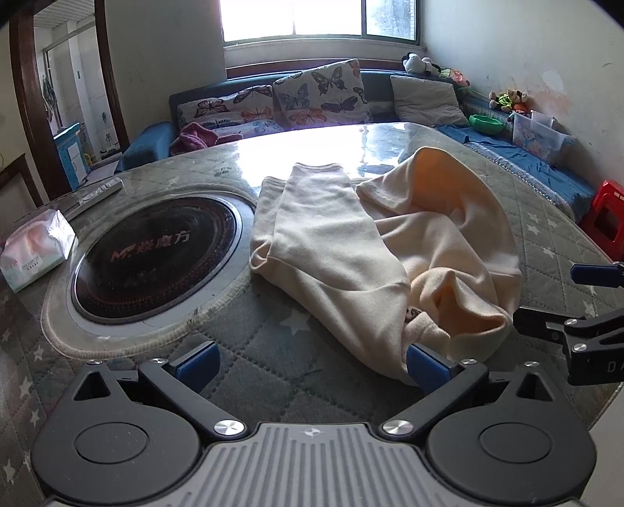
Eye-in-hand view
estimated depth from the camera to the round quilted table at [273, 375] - 191 millimeters
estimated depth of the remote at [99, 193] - 418 millimeters
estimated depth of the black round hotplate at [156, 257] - 298 millimeters
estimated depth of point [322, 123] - 1663 millimeters
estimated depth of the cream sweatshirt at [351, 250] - 248 millimeters
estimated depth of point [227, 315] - 229 millimeters
